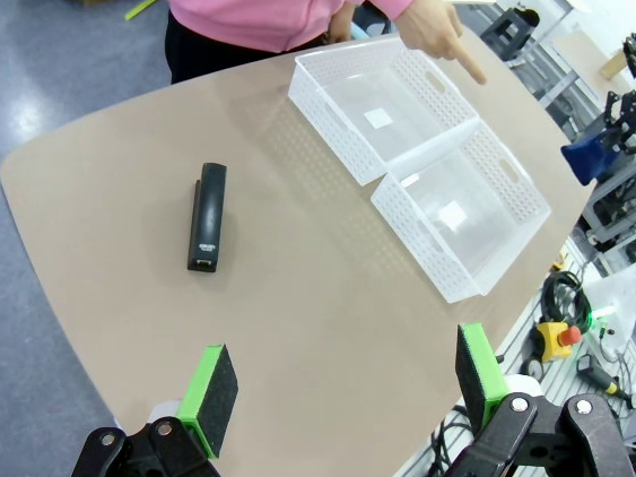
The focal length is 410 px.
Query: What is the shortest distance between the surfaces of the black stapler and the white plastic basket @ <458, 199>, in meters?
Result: 0.19
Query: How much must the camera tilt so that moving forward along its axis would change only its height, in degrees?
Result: 34
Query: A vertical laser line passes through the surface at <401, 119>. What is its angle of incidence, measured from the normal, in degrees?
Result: 1
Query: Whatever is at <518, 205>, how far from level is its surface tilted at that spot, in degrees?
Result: 83
